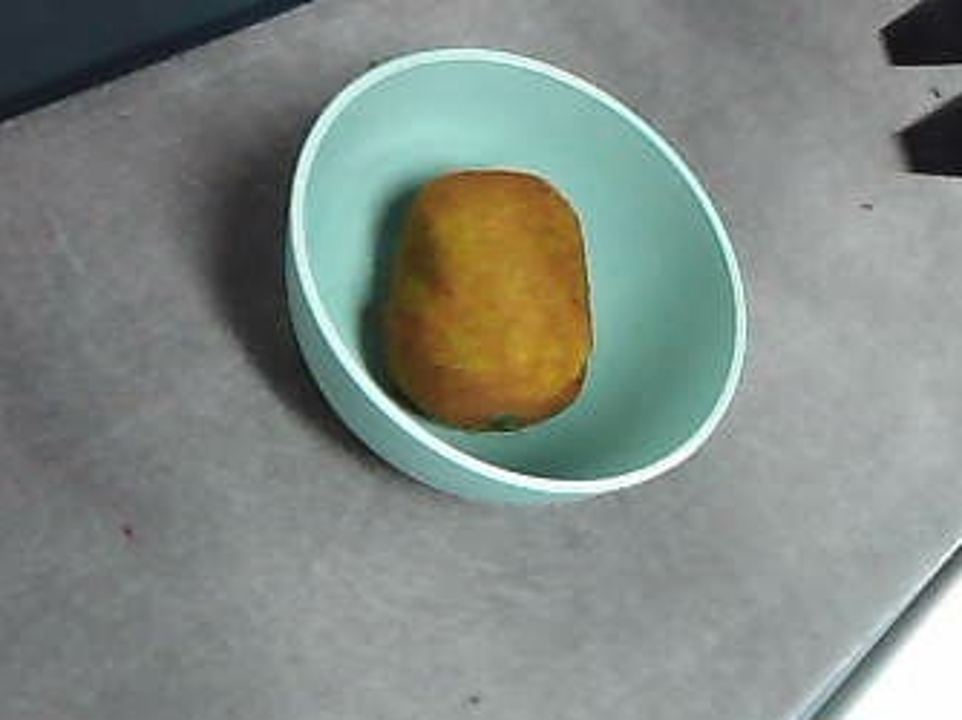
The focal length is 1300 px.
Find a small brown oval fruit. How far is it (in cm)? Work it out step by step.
Location: (491, 338)
Edge pixels: (488, 171), (488, 427)
Apparent size = 427 - 171 = 256 px
Real size ≈ 6.6 cm
Depth = focal length * real size / apparent size = 1300 * 6.6 / 256 = 33.5 cm
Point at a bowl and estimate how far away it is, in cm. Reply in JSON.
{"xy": [427, 116], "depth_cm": 34.8}
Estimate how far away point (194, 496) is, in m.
0.317
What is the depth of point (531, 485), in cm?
30.6
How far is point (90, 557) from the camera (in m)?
0.301
